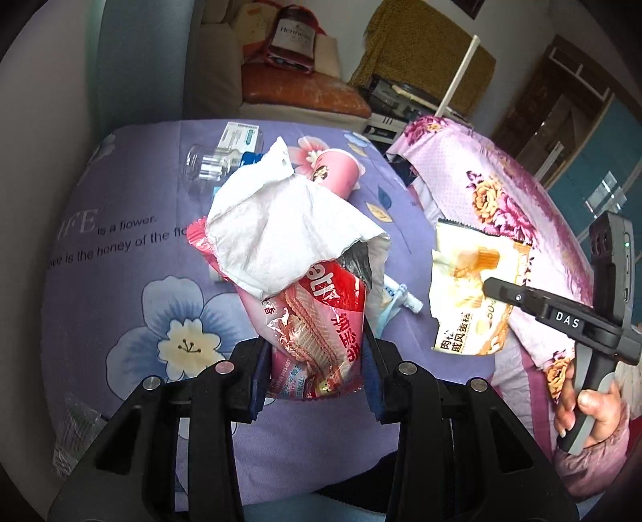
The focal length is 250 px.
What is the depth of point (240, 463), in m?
0.152
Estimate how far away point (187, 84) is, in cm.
64.1
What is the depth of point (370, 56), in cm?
114.9
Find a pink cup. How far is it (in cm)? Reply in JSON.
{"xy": [335, 167], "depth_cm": 32.2}
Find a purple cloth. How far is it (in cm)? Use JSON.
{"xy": [125, 274], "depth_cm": 21.1}
